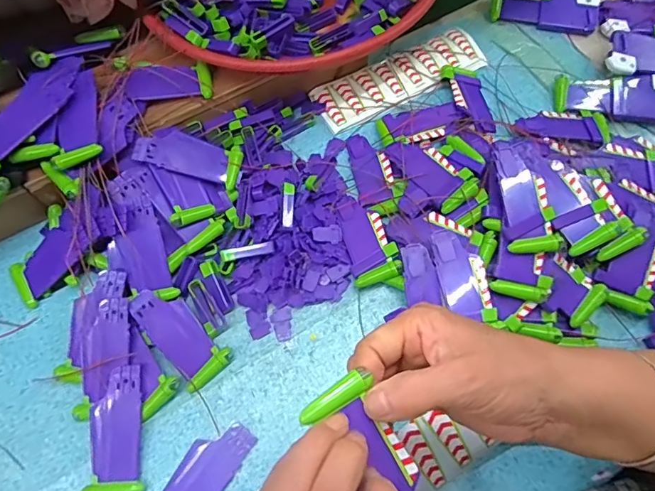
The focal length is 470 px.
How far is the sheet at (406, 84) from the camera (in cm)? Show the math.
Opposite edges: (322, 114), (478, 46)
Real size: about 18.6 cm
Apparent size = sqrt((478 - 322)^2 + (114 - 46)^2) = 170 px
Depth = focal length * real size / apparent size = 470 * 18.6 / 170 = 51.4 cm
